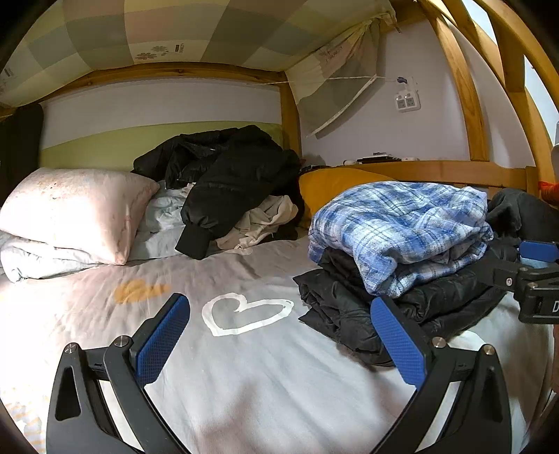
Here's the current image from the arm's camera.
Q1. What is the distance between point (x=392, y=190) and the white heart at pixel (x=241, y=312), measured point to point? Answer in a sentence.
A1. The white heart at pixel (x=241, y=312) lies at a distance from point (x=392, y=190) of about 10.8 in.

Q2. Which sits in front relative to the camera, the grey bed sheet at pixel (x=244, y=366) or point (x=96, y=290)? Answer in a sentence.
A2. Measured from the camera, the closer of the grey bed sheet at pixel (x=244, y=366) and point (x=96, y=290) is the grey bed sheet at pixel (x=244, y=366).

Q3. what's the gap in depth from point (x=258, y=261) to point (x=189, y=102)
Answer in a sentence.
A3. The depth of point (x=189, y=102) exceeds that of point (x=258, y=261) by 16.0 in.

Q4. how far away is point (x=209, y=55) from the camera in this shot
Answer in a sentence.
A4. From where the picture was taken, point (x=209, y=55) is about 28.9 in away.

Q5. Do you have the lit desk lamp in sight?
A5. no

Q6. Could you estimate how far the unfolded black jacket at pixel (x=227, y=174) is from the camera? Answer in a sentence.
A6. In camera coordinates, the unfolded black jacket at pixel (x=227, y=174) has a depth of 26.4 in.

